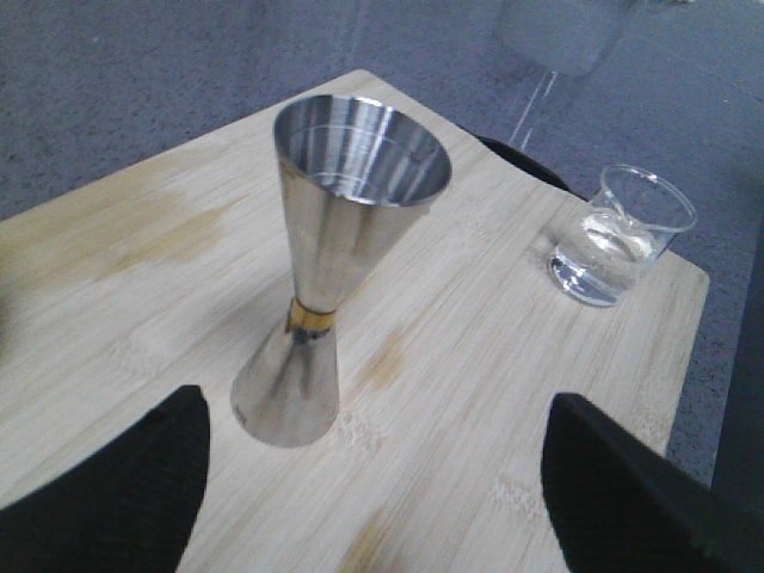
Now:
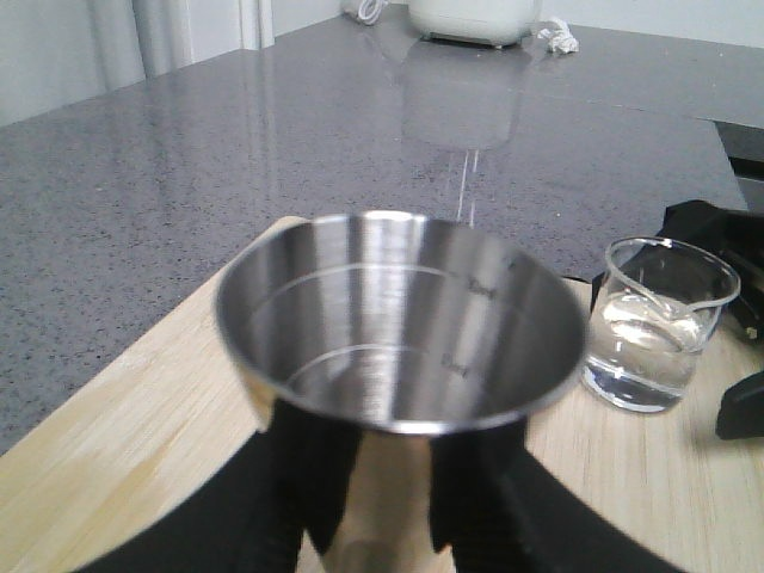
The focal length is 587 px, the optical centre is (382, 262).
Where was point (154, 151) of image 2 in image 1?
out of view
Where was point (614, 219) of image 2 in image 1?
[644, 165]
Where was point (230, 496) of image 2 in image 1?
on the gripper
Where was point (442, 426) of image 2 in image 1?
moved
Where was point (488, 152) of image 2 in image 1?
[560, 72]
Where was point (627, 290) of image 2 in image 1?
[607, 206]
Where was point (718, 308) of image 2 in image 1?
[670, 234]
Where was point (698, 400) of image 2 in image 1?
[632, 307]
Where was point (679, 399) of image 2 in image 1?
[616, 300]
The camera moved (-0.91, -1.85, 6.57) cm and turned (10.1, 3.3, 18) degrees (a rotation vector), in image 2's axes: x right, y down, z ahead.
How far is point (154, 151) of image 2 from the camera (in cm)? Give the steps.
In image 1: out of view, so can't triangulate
Depth by eye ≈ 50.5 cm
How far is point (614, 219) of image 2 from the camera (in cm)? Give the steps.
In image 1: (644, 165)
Lens distortion: small
With the camera's turn undone = (644, 165) rotated by (-10.1, -3.3, -18) degrees = (574, 201)
Parallax in x = 574 - 614 = -40 px
Pixels from centre = 574 - 382 = 192 px
Depth = (focal length × move right - pixels from centre × move ahead) / parallax = (587 × (-0.91) - 192 × 6.57) / (-40) = (-534.17 - 1261.44) / (-40) = -1795.61 / (-40) = 44.9 cm
